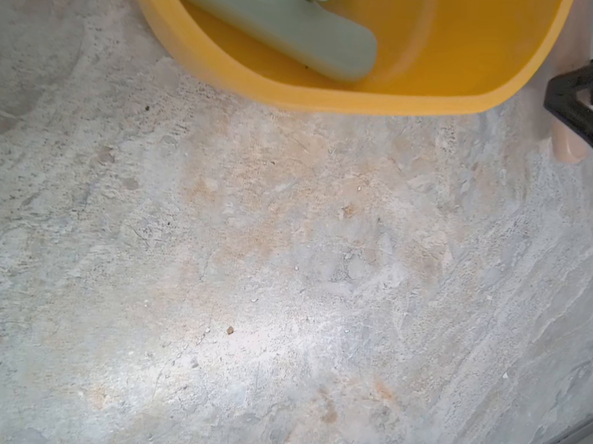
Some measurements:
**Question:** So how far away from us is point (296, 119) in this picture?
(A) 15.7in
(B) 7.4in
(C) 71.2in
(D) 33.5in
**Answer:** B

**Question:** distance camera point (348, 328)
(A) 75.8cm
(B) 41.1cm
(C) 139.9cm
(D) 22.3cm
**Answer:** D

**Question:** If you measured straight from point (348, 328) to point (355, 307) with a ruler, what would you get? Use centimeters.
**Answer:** 1.3cm

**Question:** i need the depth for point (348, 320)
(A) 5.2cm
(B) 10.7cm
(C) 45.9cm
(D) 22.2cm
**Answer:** D

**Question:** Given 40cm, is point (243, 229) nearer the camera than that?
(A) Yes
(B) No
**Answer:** A

